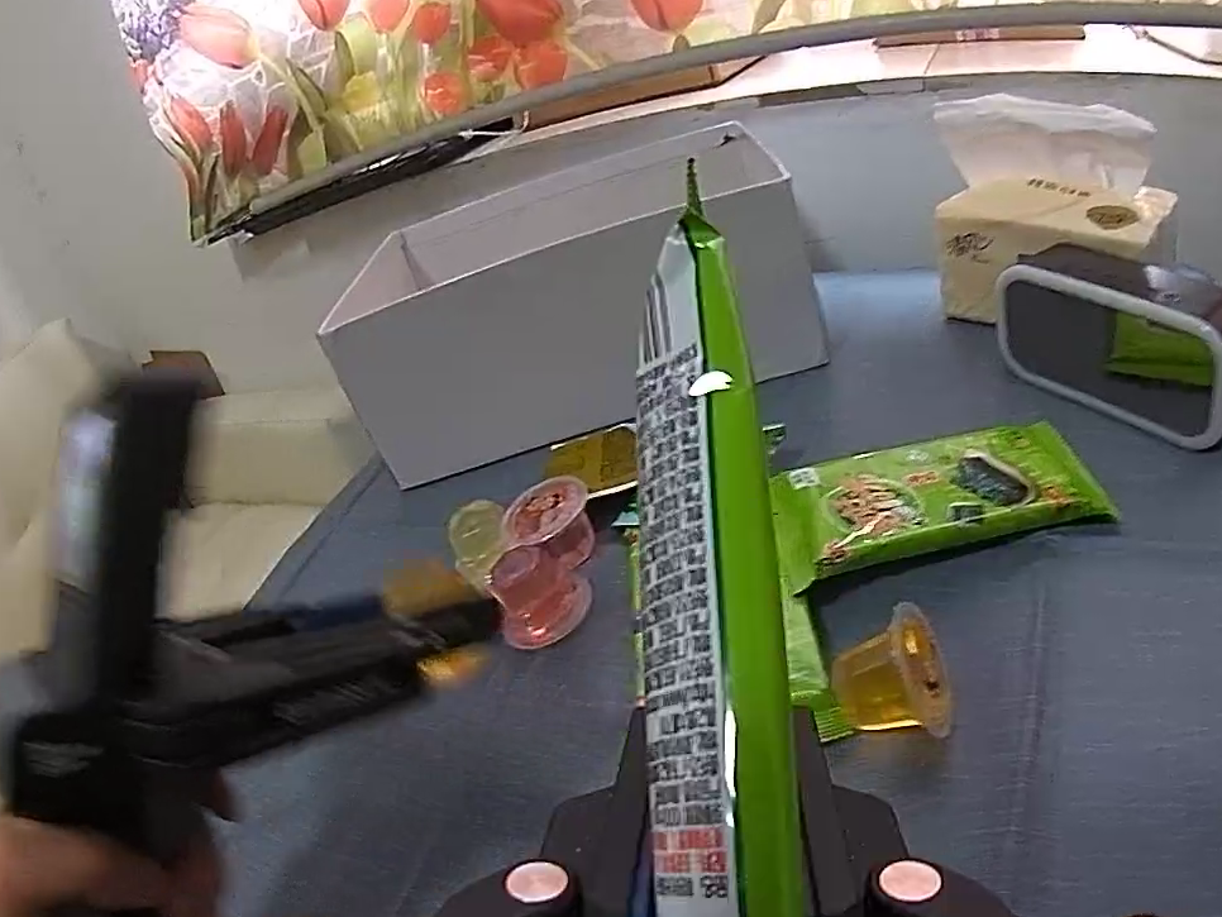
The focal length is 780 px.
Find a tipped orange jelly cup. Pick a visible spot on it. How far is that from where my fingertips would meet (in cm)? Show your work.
Where the fingertips would meet: at (721, 746), depth ≈ 12.9 cm
Tipped orange jelly cup: at (900, 684), depth ≈ 25.1 cm
Ahead = object depth − fingertip depth = 25.1 − 12.9 = 12.2 cm
Right of the fingertips ≈ 6.1 cm
Down from the fingertips ≈ 1.4 cm
Straight-line distance = √(ahead² + right² + down²) = √(12.2² + 6.1² + 1.4²) = 13.7 cm
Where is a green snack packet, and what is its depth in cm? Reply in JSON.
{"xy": [710, 672], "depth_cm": 7.6}
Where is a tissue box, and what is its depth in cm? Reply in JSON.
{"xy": [1058, 229], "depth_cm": 37.4}
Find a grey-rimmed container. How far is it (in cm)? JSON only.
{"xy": [1134, 349], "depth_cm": 32.6}
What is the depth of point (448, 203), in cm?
74.8
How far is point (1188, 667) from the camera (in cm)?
24.5
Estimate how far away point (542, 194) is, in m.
0.56
